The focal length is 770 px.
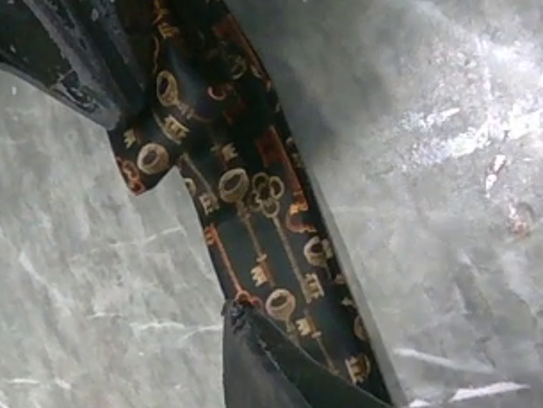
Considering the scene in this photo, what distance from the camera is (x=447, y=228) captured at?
187 millimetres

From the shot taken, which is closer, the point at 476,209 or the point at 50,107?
the point at 476,209

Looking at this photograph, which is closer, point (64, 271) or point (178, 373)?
point (178, 373)

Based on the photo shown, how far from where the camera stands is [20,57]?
0.590 ft

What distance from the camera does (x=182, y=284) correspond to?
246mm

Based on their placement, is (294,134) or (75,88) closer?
(75,88)

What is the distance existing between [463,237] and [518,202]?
1.5 centimetres

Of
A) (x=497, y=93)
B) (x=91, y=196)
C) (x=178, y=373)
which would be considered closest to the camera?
(x=497, y=93)

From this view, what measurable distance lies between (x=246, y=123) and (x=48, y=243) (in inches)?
4.83

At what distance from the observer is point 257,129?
0.683ft

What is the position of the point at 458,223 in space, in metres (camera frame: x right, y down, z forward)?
(0.041, 0.005, 0.185)

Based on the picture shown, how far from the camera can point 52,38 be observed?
169 mm

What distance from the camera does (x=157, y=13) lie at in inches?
7.88

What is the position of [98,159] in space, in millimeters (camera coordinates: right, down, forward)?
(-62, -16, 269)

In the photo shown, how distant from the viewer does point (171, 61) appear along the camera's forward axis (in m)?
0.190

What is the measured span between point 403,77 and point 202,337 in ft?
0.335

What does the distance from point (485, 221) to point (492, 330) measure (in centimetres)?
2.4

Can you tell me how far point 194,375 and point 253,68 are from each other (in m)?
0.099

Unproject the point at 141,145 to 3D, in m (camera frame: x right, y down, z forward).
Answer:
(-0.032, -0.014, 0.189)

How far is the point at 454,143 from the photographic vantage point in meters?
0.184

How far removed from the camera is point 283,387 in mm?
98

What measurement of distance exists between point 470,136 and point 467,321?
42 millimetres

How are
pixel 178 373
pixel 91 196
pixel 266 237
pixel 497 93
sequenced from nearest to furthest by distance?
1. pixel 497 93
2. pixel 266 237
3. pixel 178 373
4. pixel 91 196
